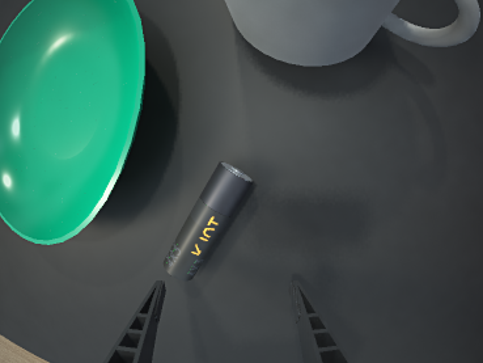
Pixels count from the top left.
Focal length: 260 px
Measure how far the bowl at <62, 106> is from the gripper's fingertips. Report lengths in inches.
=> 6.9 inches away.
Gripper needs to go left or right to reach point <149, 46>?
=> The answer is left.
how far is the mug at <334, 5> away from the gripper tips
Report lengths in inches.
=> Estimated at 5.3 inches.
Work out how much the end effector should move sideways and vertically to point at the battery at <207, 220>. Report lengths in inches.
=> 0.4 inches to the left and 1.2 inches up.
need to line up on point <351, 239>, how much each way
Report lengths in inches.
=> You'd go 2.9 inches to the right and 0.6 inches up.
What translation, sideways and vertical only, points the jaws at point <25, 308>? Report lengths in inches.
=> The offset is 9.9 inches to the left and 4.6 inches down.
